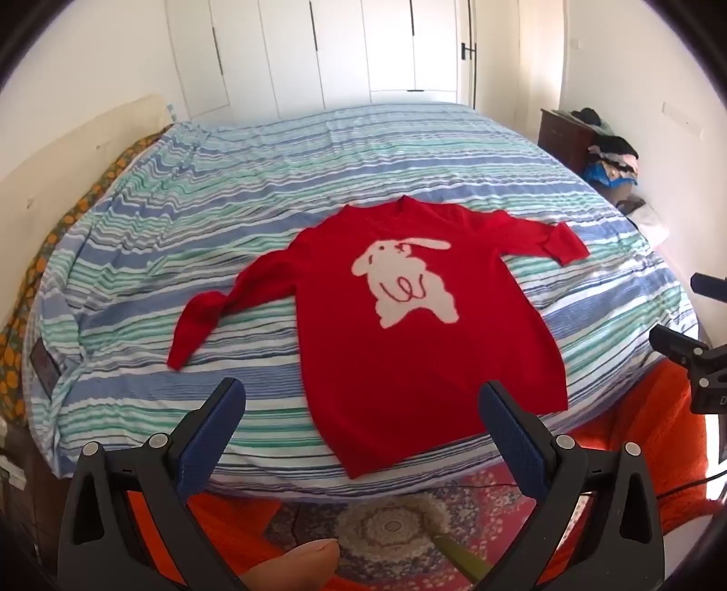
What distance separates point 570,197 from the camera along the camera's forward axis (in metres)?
0.600

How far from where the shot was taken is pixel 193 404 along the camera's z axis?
327 millimetres

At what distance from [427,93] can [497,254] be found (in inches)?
90.22

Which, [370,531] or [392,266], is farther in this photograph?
[370,531]

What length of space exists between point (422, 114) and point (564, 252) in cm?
114.7

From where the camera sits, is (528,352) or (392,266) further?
(392,266)

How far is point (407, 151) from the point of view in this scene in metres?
0.827

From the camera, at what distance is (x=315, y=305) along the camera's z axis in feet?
1.405

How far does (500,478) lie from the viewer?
59.4cm

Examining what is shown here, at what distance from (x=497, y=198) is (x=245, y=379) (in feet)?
2.158

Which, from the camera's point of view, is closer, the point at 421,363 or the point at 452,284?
the point at 421,363

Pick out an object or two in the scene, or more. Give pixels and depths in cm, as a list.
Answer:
- small red sweater (409, 337): 37.1 cm
- bed cover (318, 159): 85.9 cm
- patterned rug (400, 523): 55.8 cm

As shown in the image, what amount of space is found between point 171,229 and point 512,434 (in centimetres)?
86.1

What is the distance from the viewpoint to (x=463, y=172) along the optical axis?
701 mm

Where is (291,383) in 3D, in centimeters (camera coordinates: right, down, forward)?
(-8.9, 10.8, 34.7)

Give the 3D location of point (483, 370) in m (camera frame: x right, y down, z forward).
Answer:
(0.158, 0.088, 0.324)

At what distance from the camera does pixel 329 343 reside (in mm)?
378

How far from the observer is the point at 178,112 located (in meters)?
1.566
